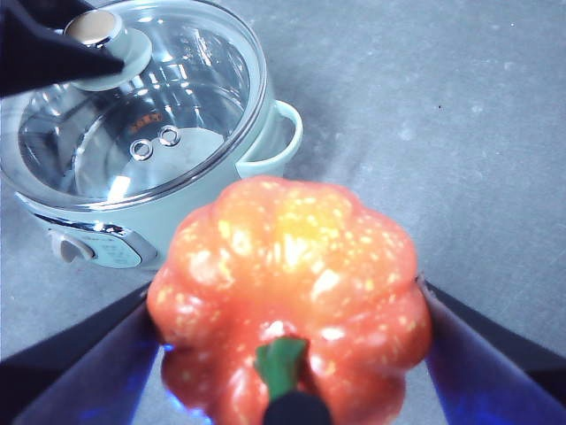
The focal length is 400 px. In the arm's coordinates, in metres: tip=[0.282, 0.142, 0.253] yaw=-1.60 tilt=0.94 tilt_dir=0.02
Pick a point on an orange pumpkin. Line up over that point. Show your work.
Orange pumpkin: pixel (287, 292)
Going straight down, the gripper lands at: (289, 288)
Offset right in the picture ~ 0.001 m
Offset up in the picture ~ -0.017 m
Picture right, in the arm's axes = (cos(yaw), sin(yaw)) = (cos(-1.60), sin(-1.60)) = (-0.029, -1.000)
Picture up, in the arm's axes = (-sin(yaw), cos(yaw)) = (1.000, -0.029)
Move = offset right * picture right + offset up * picture up = 0.001 * (-0.029, -1.000) + (-0.017) * (1.000, -0.029) = (-0.017, -0.001) m
Target = tip + move = (0.282, 0.142) + (-0.017, -0.001) = (0.265, 0.141) m
Distance to move = sqrt((-0.017)**2 + (-0.001)**2) = 0.017 m
Lined up to begin with (within 0.02 m)? 0.017 < 0.02, so yes
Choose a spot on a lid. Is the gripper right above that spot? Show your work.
Lid: pixel (178, 106)
Going straight down, the gripper lands at: (289, 288)
Offset right in the picture ~ -0.140 m
Offset up in the picture ~ 0.297 m
Picture right, in the arm's axes = (cos(yaw), sin(yaw)) = (cos(-1.60), sin(-1.60)) = (-0.029, -1.000)
Picture up, in the arm's axes = (-sin(yaw), cos(yaw)) = (1.000, -0.029)
Move = offset right * picture right + offset up * picture up = -0.140 * (-0.029, -1.000) + 0.297 * (1.000, -0.029) = (0.301, 0.131) m
Target = tip + move = (0.282, 0.142) + (0.301, 0.131) = (0.583, 0.273) m
Distance to move = sqrt(0.301**2 + 0.131**2) = 0.328 m
Lined up (within 0.02 m)? 0.328 >= 0.02, so no
